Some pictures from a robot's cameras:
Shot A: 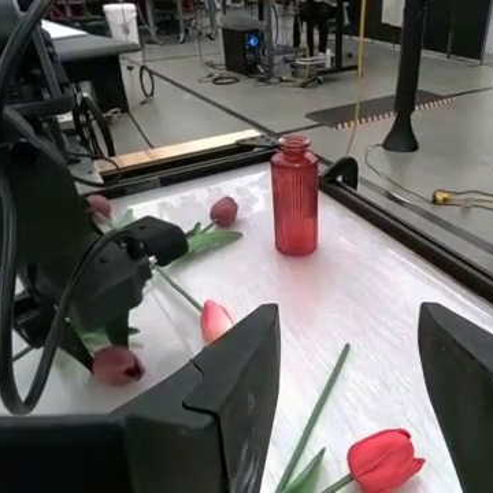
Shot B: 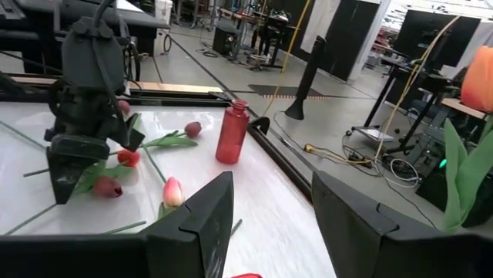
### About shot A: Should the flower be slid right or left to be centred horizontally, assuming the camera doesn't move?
Right

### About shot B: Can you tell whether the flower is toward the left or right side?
Left

